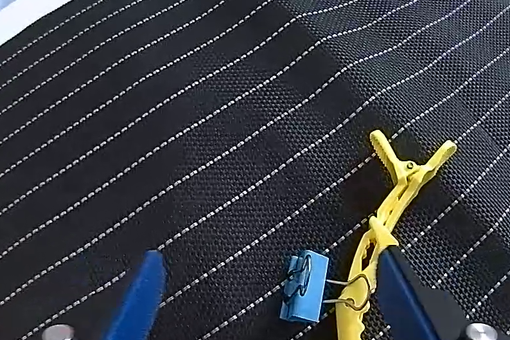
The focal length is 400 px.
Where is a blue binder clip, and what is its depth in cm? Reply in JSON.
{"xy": [306, 271], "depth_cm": 13.7}
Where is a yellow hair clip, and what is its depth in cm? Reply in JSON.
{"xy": [410, 175], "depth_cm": 15.0}
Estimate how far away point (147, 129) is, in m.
0.178
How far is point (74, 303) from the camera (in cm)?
14.2
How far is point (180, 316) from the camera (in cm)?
14.1
